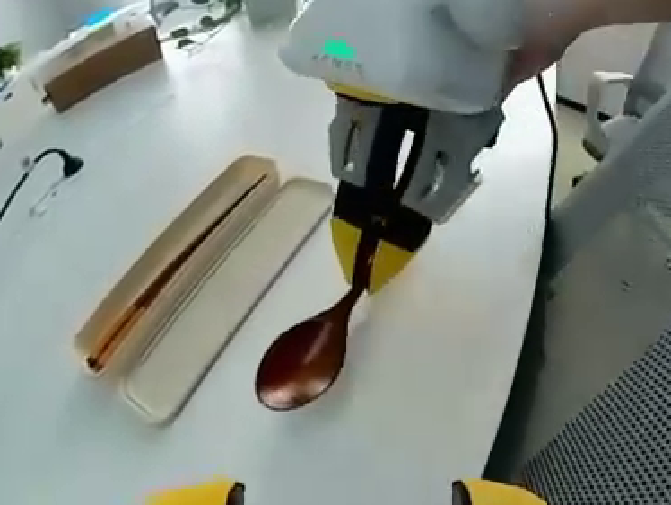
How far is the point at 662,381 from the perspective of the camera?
11.9 centimetres

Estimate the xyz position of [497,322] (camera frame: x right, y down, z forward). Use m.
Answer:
(0.111, 0.046, 0.240)

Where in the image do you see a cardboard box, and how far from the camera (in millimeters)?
(97, 54), 672 millimeters

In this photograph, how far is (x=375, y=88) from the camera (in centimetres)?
10.5

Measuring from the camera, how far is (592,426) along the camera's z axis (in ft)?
0.48

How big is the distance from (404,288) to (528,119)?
0.31m

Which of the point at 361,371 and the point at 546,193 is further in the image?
the point at 546,193

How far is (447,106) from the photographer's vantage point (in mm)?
112

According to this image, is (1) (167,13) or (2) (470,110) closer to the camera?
(2) (470,110)

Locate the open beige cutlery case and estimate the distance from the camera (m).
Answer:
(187,284), 0.282 m

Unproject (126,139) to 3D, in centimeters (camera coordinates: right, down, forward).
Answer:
(-31.6, -18.1, 49.7)

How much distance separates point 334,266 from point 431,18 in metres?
0.21

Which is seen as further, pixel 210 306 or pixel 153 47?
pixel 153 47

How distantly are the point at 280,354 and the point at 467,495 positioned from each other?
4.90 inches

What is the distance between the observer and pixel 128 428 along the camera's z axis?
21.7cm

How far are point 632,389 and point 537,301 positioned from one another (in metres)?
0.13

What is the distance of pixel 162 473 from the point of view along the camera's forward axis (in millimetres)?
195

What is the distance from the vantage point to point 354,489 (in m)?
0.18

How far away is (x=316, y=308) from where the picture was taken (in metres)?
0.26
